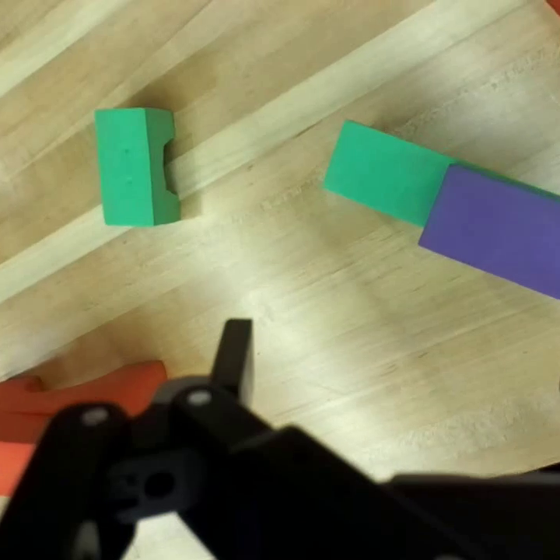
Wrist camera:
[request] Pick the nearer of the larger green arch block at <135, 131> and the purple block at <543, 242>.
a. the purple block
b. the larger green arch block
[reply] a. the purple block
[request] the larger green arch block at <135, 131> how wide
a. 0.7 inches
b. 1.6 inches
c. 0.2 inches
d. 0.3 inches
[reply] b. 1.6 inches
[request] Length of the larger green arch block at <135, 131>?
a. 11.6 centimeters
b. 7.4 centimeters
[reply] b. 7.4 centimeters
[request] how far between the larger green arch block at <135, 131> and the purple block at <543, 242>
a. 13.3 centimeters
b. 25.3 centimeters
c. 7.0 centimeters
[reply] b. 25.3 centimeters
